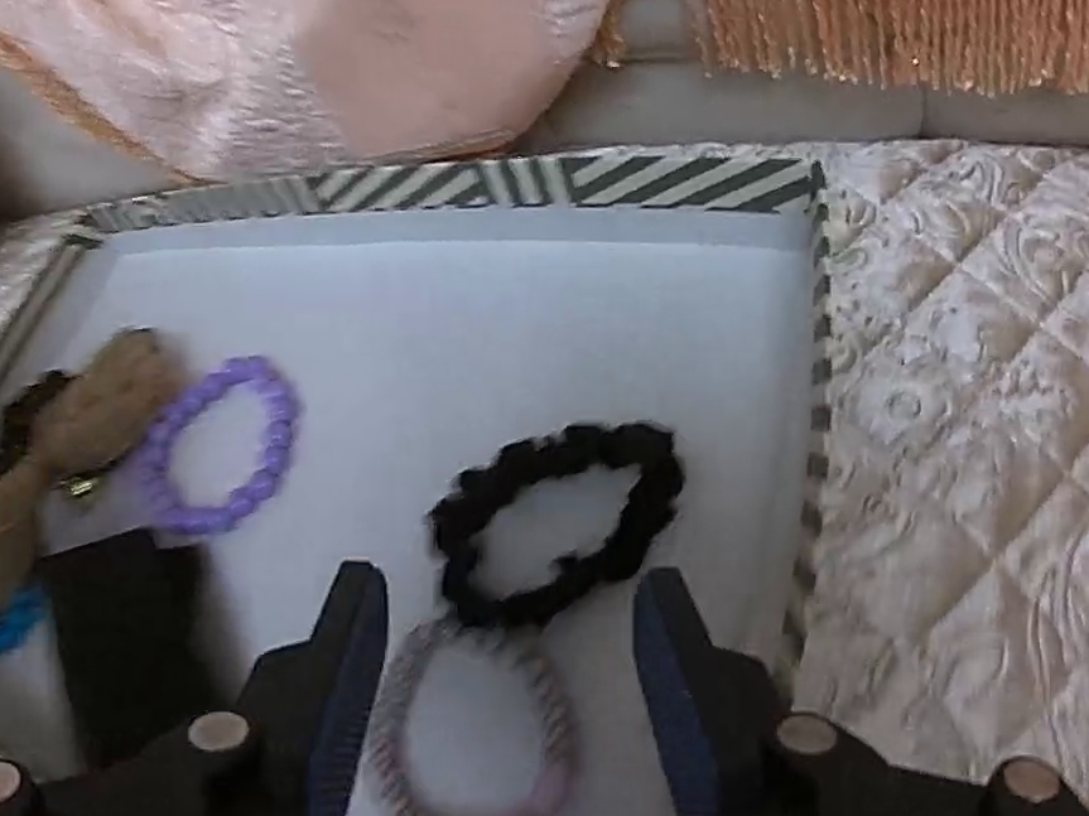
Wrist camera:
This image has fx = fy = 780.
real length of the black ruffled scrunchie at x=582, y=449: 6.8 cm
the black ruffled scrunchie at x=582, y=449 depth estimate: 20.4 cm
